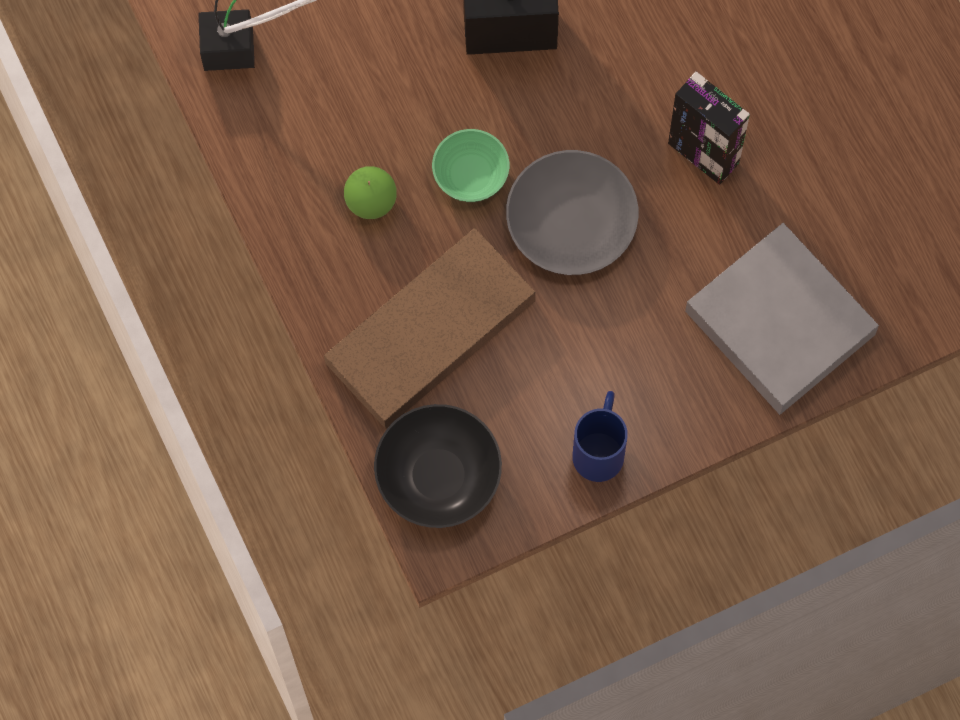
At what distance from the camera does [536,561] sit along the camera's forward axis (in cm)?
467.7

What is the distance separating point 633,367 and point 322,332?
40.3cm

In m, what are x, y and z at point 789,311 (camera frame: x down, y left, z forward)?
(-0.062, -0.394, 3.890)

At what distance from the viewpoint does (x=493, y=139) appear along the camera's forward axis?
3.97 metres

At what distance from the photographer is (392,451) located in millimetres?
3862

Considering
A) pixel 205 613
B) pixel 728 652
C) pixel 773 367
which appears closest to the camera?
pixel 728 652

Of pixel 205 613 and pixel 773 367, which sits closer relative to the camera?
pixel 773 367

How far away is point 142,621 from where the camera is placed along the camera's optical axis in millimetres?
4654

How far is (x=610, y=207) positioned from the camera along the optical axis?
13.026 ft

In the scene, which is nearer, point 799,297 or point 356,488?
point 799,297

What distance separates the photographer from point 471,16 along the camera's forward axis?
3923 millimetres

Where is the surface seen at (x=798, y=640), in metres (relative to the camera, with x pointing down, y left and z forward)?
(0.325, -0.369, 3.533)

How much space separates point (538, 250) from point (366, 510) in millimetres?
878

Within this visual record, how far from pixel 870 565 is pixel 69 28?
2.12 metres

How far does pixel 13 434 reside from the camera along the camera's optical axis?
474.1 centimetres

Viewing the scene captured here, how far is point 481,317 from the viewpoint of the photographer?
389.4 centimetres

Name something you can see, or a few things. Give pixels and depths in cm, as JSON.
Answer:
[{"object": "mug", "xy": [600, 443], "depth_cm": 388.1}, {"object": "bowl", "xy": [437, 466], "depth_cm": 387.4}]

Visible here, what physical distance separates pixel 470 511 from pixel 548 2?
2.182ft
